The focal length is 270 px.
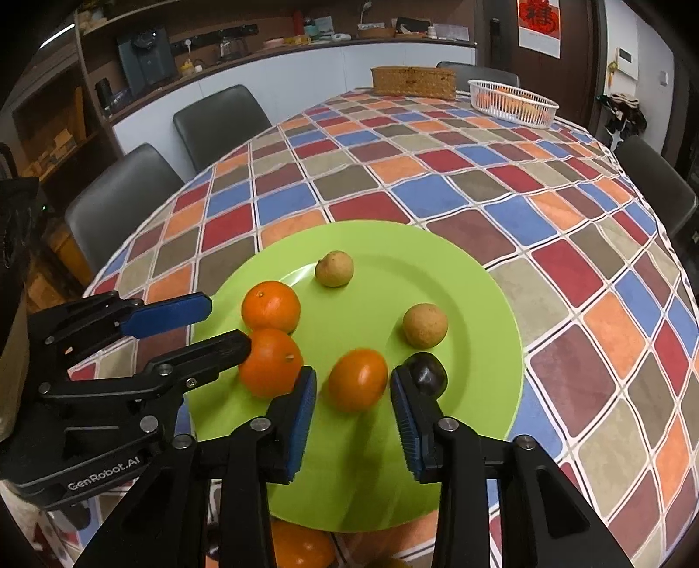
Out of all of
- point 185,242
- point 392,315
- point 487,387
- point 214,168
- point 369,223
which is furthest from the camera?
point 214,168

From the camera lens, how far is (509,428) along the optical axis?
0.115m

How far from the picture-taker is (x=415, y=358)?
14.3 centimetres

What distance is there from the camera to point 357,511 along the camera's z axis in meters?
0.102

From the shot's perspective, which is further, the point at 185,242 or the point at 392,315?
the point at 185,242

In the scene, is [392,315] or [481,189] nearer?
[392,315]

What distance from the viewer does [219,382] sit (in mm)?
157

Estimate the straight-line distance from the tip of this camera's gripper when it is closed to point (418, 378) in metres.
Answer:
0.033

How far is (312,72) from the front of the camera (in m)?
1.130

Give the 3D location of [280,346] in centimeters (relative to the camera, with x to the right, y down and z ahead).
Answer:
(-4.1, 2.5, 14.5)

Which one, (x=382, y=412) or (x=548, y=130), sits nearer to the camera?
(x=382, y=412)

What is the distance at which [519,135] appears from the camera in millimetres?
407

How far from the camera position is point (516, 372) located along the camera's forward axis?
13.2 cm

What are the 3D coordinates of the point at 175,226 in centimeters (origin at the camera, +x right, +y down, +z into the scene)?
(-26.1, -11.0, 32.2)

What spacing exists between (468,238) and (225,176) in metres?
0.401

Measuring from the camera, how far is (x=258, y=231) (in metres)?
0.272

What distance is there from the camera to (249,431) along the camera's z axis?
73 millimetres

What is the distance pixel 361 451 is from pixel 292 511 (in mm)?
52

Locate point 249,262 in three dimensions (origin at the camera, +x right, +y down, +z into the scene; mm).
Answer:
(-87, -32, 211)

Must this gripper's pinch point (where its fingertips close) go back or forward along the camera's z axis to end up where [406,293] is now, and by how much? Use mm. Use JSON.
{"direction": "forward", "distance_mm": 63}

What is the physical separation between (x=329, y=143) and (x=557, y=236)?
379 mm

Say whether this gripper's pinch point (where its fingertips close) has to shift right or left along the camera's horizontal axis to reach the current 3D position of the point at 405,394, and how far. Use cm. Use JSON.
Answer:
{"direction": "right", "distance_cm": 1.8}

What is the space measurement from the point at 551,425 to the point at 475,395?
0.065 m

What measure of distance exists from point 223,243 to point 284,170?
0.165m

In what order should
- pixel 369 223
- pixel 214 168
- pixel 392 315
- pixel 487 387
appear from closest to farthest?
1. pixel 487 387
2. pixel 392 315
3. pixel 369 223
4. pixel 214 168

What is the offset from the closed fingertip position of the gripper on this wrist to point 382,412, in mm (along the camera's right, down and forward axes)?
(16, 28, 17)

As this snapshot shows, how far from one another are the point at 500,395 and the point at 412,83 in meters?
0.845
